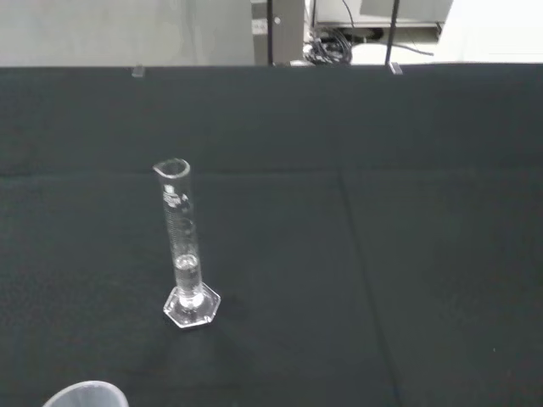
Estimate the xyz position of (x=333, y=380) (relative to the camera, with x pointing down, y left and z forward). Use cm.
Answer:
(17.5, -5.9, 51.7)

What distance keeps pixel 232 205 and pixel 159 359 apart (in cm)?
24.4

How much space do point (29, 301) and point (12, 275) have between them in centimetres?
5.0

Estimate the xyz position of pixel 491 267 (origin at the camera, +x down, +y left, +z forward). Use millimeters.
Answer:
(77, -265, 636)

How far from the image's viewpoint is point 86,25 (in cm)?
152.2

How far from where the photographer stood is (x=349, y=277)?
2.022 feet

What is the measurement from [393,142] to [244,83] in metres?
0.31

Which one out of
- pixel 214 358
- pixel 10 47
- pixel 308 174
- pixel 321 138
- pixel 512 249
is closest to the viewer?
pixel 214 358

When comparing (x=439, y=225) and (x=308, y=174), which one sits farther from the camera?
(x=308, y=174)

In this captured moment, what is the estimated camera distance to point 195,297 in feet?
1.82

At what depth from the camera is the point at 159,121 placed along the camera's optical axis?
0.86 m

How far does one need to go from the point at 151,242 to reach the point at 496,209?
18.31 inches

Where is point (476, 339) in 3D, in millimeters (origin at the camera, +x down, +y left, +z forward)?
(144, -215, 556)

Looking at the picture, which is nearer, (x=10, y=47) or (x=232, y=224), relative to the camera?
(x=232, y=224)

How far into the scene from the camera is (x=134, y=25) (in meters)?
1.58

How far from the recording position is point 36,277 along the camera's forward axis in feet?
1.99

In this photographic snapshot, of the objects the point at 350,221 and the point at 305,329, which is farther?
the point at 350,221

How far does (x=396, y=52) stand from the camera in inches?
104.13

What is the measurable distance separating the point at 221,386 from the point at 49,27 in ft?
4.36

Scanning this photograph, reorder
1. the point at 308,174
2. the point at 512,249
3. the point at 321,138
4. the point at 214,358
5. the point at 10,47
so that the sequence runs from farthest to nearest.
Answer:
the point at 10,47 > the point at 321,138 > the point at 308,174 > the point at 512,249 > the point at 214,358

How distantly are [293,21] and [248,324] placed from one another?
1.76 metres

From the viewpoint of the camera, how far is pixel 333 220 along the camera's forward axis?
0.69 m

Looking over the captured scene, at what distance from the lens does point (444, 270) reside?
0.63 meters
